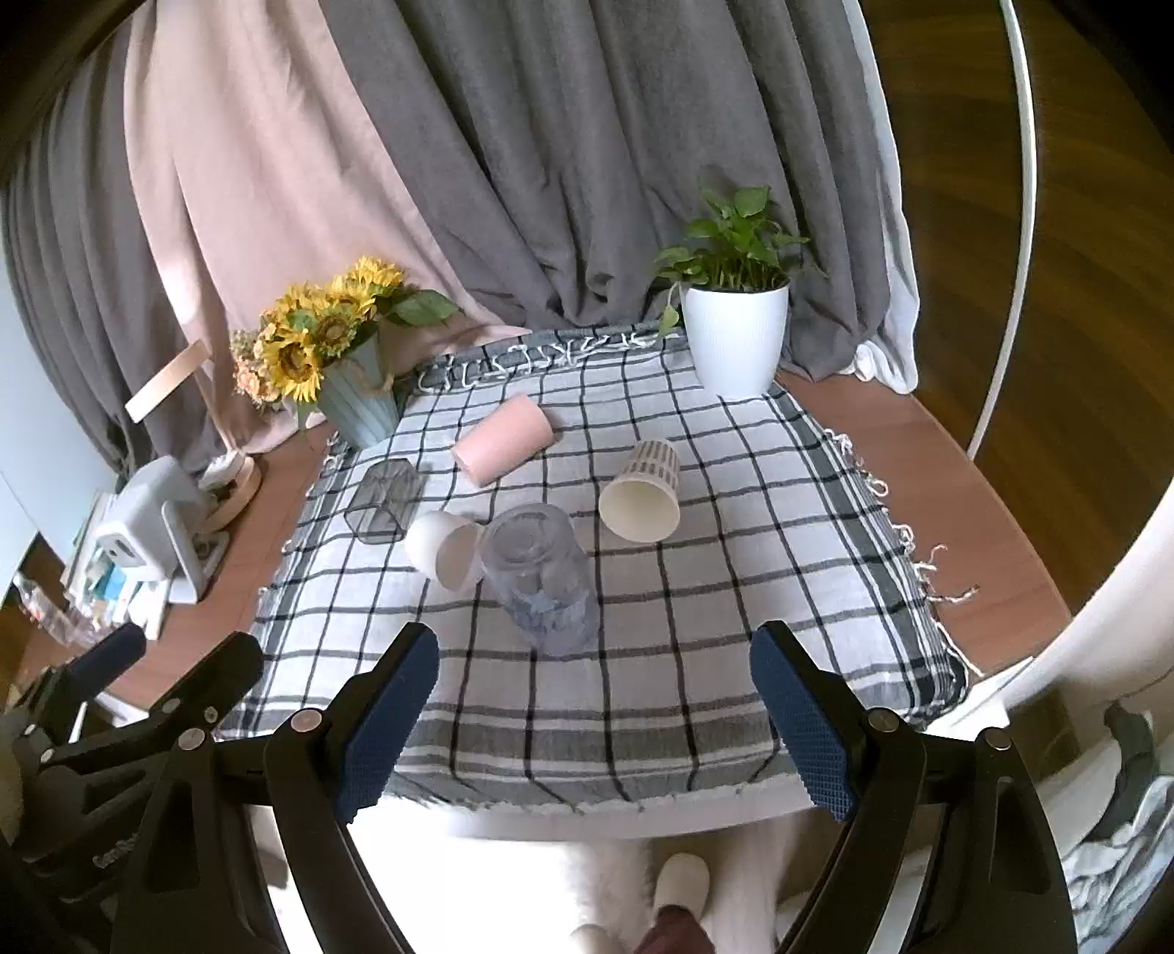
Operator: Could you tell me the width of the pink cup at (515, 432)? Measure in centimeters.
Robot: Around 6.8 centimeters.
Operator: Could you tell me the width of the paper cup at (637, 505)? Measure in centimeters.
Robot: Around 6.5 centimeters.
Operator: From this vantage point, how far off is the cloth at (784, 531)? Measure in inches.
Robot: Around 15.8 inches.
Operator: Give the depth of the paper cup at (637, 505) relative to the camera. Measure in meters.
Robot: Around 0.401 meters.
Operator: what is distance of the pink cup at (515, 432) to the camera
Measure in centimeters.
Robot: Around 50.2 centimeters.
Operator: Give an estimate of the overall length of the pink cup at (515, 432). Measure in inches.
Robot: Around 4.4 inches.
